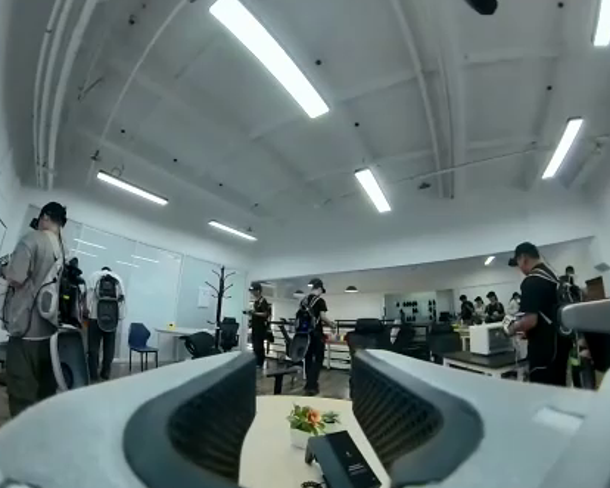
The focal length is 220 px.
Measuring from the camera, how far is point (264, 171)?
4091 mm

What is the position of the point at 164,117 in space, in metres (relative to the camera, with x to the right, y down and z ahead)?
(-2.078, -1.878, 2.725)

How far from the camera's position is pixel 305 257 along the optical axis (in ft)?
18.216

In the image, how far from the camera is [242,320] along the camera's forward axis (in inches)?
228.35

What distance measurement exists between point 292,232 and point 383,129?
11.899 ft

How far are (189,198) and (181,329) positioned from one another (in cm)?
283.4

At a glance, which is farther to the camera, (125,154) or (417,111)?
(125,154)

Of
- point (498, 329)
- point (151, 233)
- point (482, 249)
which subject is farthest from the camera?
point (151, 233)

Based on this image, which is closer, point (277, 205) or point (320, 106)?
point (320, 106)

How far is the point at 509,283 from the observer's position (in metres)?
3.832

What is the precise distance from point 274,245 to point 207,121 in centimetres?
380.3

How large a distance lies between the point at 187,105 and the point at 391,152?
3150 millimetres

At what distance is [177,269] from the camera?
15.018 feet

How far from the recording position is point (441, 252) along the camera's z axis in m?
3.941

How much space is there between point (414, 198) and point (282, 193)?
2893 mm

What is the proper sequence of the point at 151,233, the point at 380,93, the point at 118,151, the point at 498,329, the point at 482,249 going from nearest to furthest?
the point at 498,329 < the point at 380,93 < the point at 118,151 < the point at 482,249 < the point at 151,233

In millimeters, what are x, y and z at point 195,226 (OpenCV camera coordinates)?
(-2651, -432, 5070)

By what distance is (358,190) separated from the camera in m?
4.506

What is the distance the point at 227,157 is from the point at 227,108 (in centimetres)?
107.6

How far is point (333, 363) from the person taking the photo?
4256 millimetres

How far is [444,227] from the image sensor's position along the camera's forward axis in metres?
4.001

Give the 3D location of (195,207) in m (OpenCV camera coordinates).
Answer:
(-2.680, -0.905, 5.101)

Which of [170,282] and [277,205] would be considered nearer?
[170,282]
